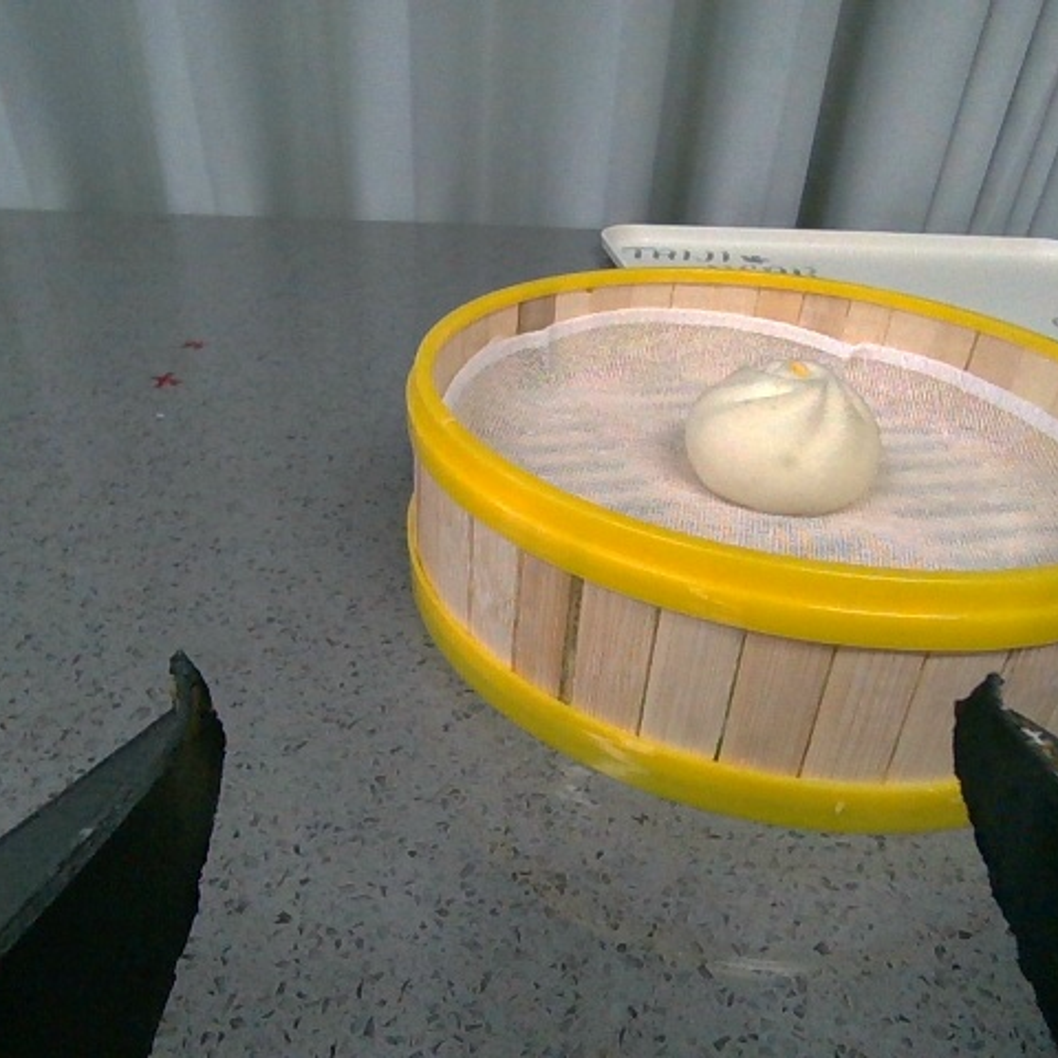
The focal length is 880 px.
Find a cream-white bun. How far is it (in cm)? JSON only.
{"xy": [783, 439], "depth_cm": 25.0}
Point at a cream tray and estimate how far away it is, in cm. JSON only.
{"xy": [1032, 276], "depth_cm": 63.1}
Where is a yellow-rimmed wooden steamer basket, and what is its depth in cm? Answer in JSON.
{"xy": [768, 673], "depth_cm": 17.8}
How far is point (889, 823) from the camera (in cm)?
19.3
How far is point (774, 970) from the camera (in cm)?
16.7
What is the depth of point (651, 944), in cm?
17.1
